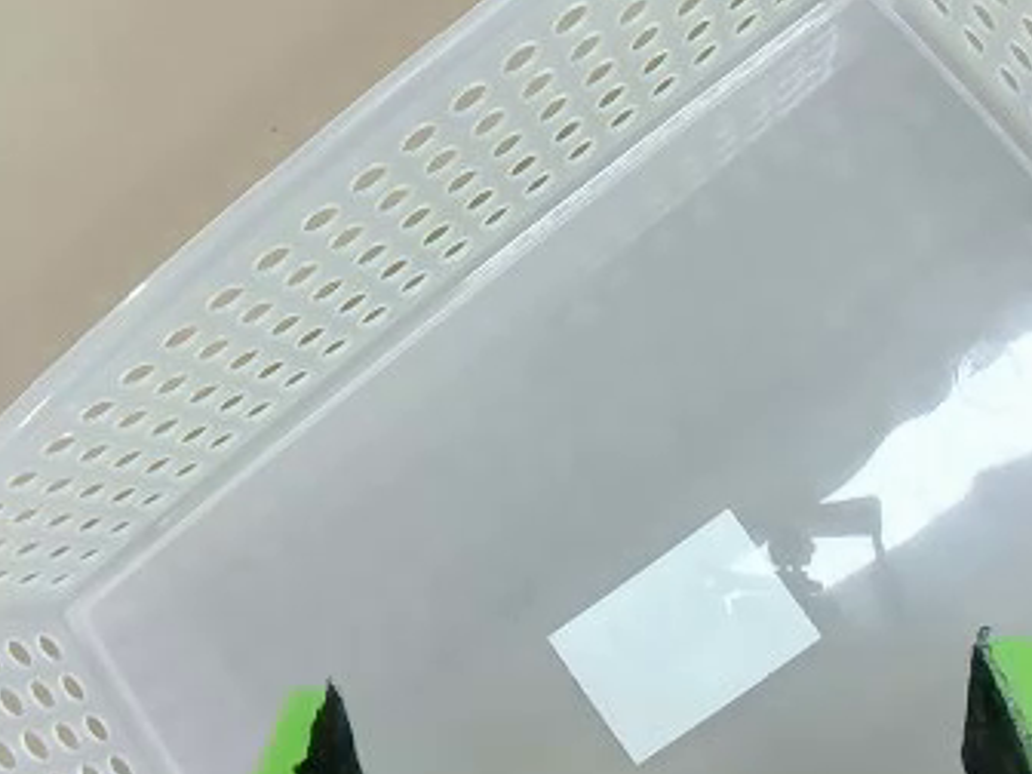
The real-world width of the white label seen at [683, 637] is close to 0.051m.
